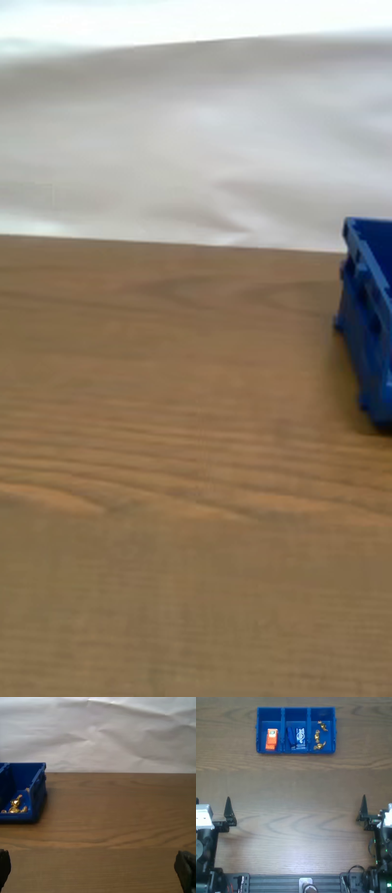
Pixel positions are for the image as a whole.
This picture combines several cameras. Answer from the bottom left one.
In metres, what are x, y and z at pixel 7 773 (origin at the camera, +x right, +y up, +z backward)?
(-0.206, 0.049, -0.400)

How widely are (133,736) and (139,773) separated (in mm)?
114

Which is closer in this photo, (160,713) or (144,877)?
(144,877)

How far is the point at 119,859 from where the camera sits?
283 mm

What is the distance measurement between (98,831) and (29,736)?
0.36 meters

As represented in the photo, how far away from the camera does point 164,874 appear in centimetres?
26.3

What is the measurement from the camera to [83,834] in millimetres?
330

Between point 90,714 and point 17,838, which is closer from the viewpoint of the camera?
point 17,838

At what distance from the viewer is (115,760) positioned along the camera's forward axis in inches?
21.55

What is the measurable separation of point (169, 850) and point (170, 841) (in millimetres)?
24

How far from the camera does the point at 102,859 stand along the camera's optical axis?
0.930 ft

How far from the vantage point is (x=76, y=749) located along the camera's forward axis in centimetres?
53.1

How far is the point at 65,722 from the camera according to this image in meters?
0.50

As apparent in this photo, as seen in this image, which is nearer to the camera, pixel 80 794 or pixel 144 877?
pixel 144 877

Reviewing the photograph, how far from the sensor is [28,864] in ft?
0.89

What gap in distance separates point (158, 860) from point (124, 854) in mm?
54

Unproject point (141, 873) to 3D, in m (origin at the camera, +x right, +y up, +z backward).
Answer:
(0.064, -0.117, -0.263)

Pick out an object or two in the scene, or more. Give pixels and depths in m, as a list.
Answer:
- gold candies [17, 804]: 0.374 m
- tray [32, 800]: 0.334 m
